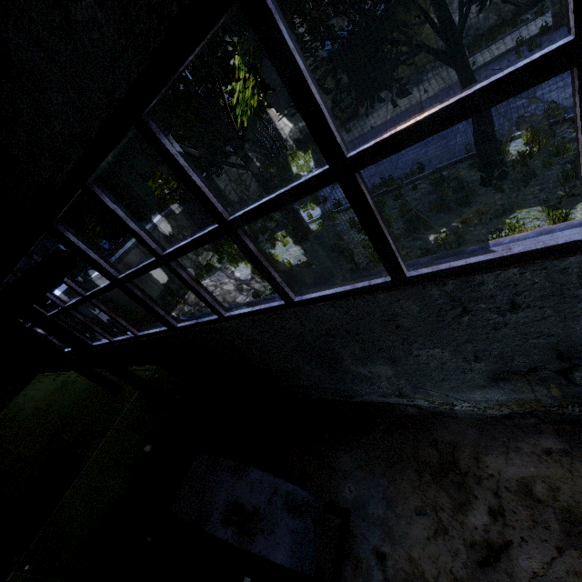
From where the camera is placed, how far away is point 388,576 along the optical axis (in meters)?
3.36

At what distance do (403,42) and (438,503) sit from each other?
24.6ft

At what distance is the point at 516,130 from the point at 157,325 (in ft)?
42.2

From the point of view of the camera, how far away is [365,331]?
10.9 ft

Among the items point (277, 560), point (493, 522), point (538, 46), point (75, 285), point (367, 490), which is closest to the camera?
point (277, 560)

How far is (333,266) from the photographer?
8.55m

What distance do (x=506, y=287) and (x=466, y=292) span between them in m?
0.27

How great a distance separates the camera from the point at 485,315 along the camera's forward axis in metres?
2.60

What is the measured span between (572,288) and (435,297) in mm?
921

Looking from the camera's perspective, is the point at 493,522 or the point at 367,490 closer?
the point at 493,522

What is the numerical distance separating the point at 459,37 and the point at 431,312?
6104mm

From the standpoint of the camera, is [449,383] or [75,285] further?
[75,285]

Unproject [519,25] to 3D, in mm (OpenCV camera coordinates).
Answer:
(11365, -13173, 14461)

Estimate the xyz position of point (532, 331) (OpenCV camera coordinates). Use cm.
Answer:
(213, 36, 257)

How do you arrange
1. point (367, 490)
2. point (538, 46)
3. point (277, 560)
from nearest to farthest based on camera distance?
point (277, 560) → point (367, 490) → point (538, 46)

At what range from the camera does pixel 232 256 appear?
1429cm

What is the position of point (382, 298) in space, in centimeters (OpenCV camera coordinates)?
(90, 8, 287)

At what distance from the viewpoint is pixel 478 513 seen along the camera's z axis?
3295 millimetres

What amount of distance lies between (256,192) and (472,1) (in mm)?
17956

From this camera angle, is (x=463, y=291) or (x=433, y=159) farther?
(x=433, y=159)

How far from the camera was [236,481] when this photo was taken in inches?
123

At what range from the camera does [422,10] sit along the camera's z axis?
6.16 m

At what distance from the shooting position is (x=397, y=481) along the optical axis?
13.0ft
